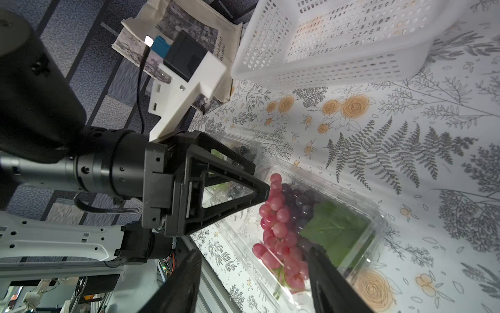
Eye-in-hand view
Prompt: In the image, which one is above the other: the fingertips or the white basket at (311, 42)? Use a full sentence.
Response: In the image, the white basket at (311, 42) is above the fingertips.

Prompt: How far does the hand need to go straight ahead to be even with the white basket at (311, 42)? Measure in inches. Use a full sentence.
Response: Counting only the direction the gripper points, the white basket is ahead of the jaw tips by 15.6 in.

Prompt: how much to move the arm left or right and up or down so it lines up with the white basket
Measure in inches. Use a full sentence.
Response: The sideways and vertical offset from the gripper's axis to the white basket is 5.1 in to the right and 5.0 in up.

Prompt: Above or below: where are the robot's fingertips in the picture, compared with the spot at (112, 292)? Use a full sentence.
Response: The robot's fingertips appear above the spot at (112, 292) in the picture.

